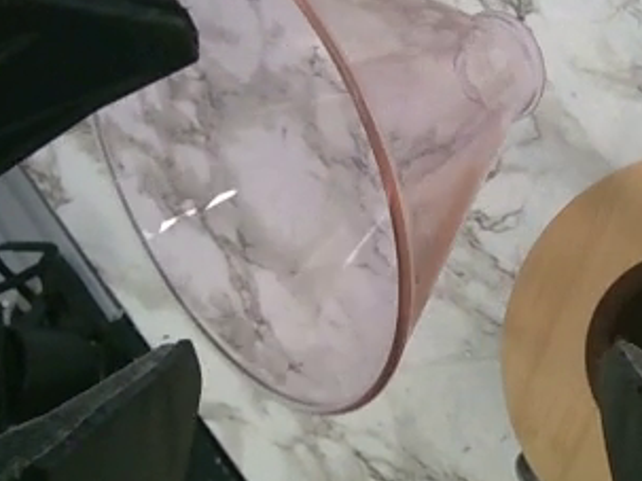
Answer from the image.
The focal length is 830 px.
measured depth of point (503, 208):
39 centimetres
more distant: point (5, 200) or point (34, 378):
point (5, 200)
point (556, 333) depth:
25 centimetres
distance from camera to point (439, 431):
40 centimetres
point (615, 316) range from camera:
24 centimetres
point (236, 393) z-depth:
49 centimetres
point (615, 316)–point (34, 378) distance:
38 centimetres
d(point (439, 431), point (556, 333)):
16 centimetres
